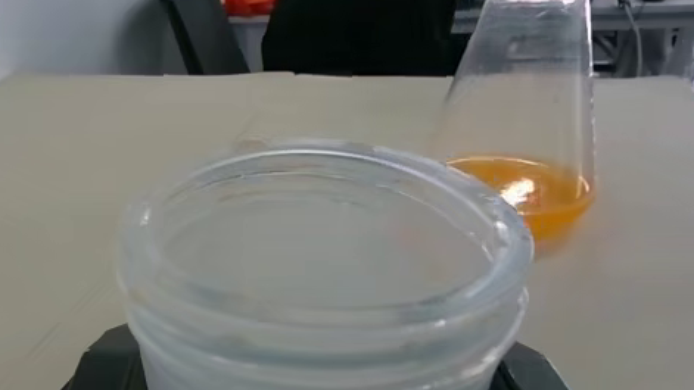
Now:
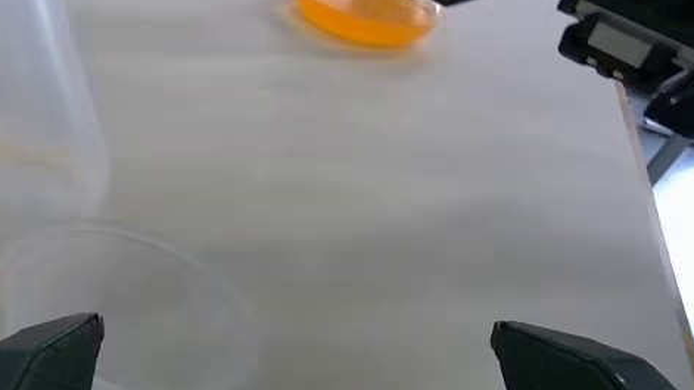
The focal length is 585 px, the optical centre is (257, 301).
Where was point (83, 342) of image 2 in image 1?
on the gripper
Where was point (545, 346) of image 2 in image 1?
on the gripper
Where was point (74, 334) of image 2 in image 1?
on the gripper
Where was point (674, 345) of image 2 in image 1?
out of view
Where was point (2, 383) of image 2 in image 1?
on the gripper
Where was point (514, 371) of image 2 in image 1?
on the gripper
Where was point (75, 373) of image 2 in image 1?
on the gripper
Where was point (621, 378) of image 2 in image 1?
on the gripper
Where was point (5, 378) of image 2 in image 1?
on the gripper
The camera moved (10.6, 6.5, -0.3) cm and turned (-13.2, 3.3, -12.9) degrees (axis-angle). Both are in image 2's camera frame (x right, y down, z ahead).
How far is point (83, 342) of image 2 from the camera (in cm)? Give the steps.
Match in image 1: it moves with the camera, so can't triangulate
Estimated depth ≈ 9.2 cm
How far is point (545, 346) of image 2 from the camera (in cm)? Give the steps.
Match in image 1: it moves with the camera, so can't triangulate
Estimated depth ≈ 8.4 cm
